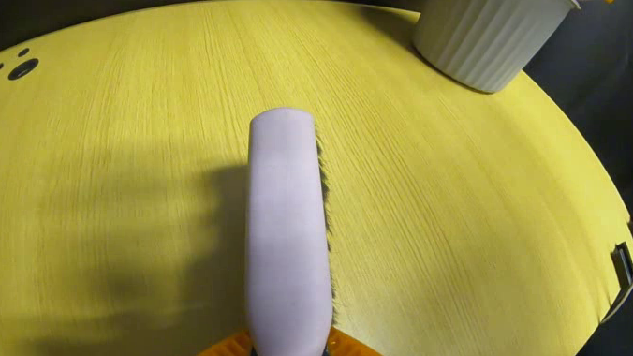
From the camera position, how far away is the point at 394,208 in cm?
22.2

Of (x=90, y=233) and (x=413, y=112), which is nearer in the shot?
(x=90, y=233)

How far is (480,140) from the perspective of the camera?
298 millimetres

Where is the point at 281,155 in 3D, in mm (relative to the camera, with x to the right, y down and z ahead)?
(-16, -12, 137)

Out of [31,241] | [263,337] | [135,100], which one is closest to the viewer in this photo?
[263,337]

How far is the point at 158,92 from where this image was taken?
0.233 meters

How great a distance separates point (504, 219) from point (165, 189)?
0.959 feet

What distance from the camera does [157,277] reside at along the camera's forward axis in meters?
0.154

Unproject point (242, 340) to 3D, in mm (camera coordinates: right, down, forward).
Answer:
(-31, 81, 111)

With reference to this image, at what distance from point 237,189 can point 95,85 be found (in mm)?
197

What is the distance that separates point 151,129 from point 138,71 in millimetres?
96

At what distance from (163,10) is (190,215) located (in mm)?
351

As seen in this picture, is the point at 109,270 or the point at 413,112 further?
the point at 413,112

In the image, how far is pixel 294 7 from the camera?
0.375 metres

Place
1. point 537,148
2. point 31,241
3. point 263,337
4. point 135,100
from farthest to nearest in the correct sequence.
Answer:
point 537,148 > point 135,100 > point 31,241 > point 263,337

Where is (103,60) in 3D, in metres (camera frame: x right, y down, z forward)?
(-0.227, -0.152, 0.243)

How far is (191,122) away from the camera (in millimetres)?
222

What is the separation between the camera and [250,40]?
0.302 meters

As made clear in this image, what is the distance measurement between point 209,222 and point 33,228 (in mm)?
141

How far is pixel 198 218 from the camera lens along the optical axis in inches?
7.16

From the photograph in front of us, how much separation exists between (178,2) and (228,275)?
425 millimetres

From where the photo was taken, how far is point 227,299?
15.9 cm
